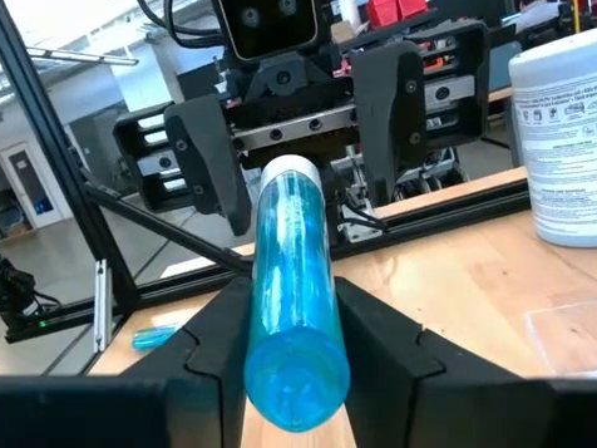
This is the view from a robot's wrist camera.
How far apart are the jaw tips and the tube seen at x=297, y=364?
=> 3.6 centimetres.
